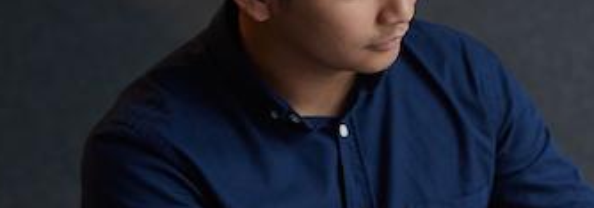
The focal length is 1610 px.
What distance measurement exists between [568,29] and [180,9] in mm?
862

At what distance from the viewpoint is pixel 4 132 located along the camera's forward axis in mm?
3225

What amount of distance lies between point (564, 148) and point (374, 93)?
1.49 metres

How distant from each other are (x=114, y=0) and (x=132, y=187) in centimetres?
224

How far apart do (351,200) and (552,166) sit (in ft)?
0.75

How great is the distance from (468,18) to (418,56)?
6.14 ft

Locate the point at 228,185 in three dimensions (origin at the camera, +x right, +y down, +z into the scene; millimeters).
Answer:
(-62, 74, 1454)

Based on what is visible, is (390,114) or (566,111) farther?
(566,111)

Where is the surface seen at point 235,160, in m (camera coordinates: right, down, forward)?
(-0.06, 0.05, 1.46)

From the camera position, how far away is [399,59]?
1549mm

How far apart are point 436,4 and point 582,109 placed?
53 centimetres

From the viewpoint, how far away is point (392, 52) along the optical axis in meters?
1.38

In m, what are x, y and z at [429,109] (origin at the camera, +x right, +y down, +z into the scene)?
(0.13, 0.01, 1.54)

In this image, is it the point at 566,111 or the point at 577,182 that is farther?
the point at 566,111

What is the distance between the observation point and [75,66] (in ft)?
11.2

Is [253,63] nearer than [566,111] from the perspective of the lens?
Yes

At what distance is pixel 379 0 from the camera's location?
4.39 ft

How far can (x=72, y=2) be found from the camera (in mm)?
3648

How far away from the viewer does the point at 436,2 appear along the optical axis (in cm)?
346

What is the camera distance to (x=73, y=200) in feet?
9.86

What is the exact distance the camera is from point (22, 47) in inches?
138
